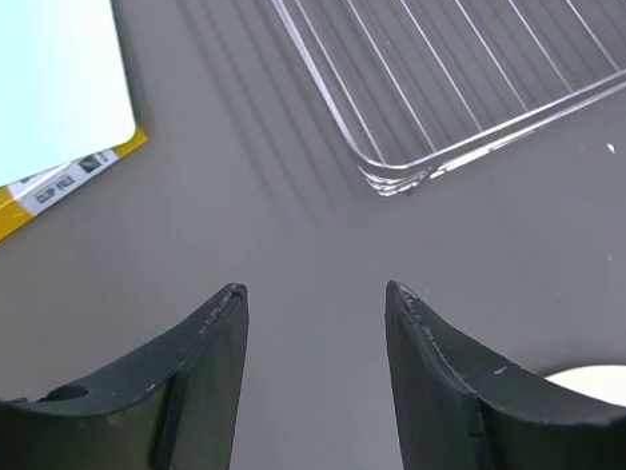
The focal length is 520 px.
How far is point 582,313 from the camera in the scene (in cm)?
30.1

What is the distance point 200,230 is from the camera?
13.39 inches

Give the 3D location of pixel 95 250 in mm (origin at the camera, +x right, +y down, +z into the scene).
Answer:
(-145, 10, 346)

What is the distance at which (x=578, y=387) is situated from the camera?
28.5 cm

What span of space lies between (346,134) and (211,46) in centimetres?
13.7

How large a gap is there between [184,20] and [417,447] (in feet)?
1.172

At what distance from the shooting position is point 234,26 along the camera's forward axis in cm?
37.2

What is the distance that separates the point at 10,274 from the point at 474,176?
314mm

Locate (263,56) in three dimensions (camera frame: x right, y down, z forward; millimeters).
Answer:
(-35, -125, 363)

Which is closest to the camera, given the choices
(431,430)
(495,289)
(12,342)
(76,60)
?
(431,430)

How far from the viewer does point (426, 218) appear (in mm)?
324

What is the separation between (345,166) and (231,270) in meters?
0.099

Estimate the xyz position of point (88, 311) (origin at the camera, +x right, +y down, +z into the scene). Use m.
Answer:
(-0.146, 0.050, 0.337)

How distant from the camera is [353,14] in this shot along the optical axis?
36.0 cm

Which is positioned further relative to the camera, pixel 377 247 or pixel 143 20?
pixel 143 20

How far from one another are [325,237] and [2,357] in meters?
0.225

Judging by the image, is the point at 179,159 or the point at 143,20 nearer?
the point at 179,159

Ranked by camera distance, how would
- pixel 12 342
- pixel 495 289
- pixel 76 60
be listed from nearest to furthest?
pixel 495 289 < pixel 12 342 < pixel 76 60

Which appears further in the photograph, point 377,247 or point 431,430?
point 377,247

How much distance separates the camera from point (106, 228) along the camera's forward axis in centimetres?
34.9

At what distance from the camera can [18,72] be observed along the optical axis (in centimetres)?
37.5

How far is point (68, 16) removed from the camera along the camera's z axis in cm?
38.2

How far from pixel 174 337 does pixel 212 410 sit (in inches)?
0.66
